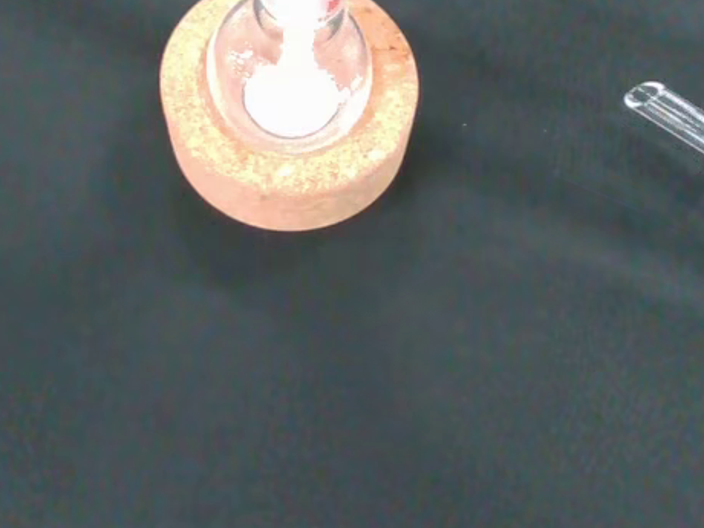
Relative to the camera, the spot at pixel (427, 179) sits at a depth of 310 millimetres.
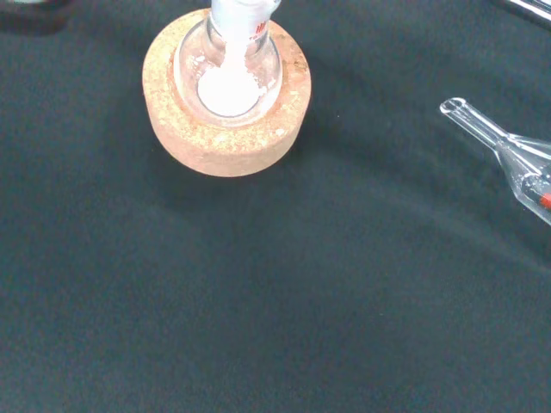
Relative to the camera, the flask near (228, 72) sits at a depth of 230 millimetres.
